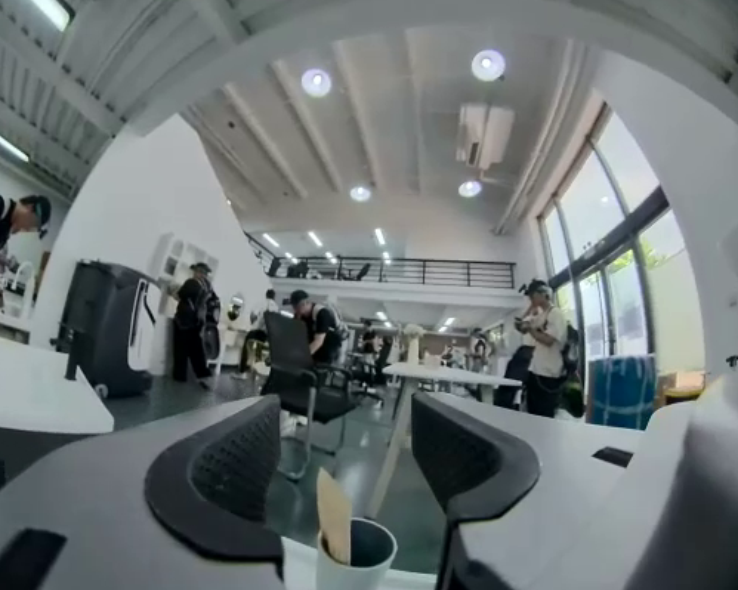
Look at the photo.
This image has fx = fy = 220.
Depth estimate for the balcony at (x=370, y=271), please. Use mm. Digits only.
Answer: 6831
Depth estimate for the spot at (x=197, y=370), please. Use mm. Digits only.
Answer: 2171
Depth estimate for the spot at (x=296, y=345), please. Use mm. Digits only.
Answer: 1535
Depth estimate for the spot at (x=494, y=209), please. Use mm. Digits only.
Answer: 6059
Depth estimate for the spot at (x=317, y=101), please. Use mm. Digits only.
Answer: 3835
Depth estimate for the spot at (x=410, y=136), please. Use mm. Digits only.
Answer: 4627
